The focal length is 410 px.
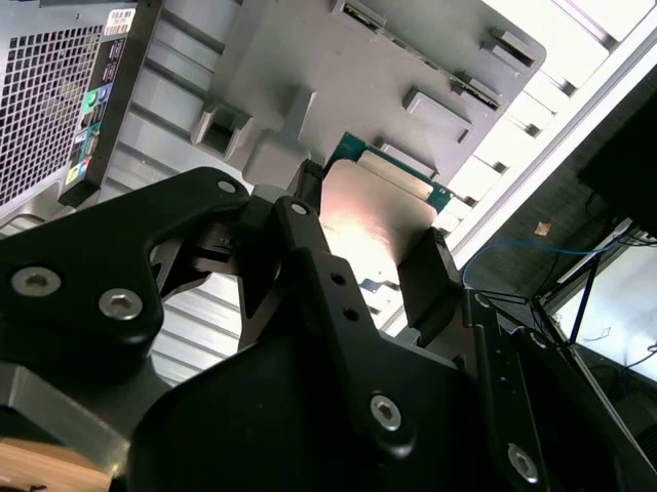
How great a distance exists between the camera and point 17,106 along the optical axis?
0.708 feet

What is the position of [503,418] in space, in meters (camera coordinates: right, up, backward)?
(0.033, -0.033, -0.076)

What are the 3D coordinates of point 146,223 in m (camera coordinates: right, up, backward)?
(-0.037, 0.004, -0.083)

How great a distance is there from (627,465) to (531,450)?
2.8 cm

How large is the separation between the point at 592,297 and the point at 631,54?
1231mm

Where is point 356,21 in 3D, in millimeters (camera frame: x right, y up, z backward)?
(20, 153, -277)

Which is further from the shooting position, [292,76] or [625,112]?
[625,112]

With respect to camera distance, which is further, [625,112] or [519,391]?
[625,112]

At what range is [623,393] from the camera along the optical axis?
166.8 cm

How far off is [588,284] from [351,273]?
1356 mm

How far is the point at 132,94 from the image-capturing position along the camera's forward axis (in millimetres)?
320

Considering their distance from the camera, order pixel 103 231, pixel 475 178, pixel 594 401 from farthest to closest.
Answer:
pixel 475 178 > pixel 594 401 > pixel 103 231

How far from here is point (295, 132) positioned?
9.06 inches

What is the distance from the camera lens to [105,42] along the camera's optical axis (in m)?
0.269

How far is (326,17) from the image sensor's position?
0.973 feet

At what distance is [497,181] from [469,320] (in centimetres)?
30.1

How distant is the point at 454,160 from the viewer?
352 mm

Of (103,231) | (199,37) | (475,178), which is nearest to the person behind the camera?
(103,231)

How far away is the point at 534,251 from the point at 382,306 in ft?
3.757

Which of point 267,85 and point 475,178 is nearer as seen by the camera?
point 267,85

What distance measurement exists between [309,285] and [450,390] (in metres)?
0.036

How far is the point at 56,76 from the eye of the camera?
0.235 m

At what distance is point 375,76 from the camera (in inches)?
12.48
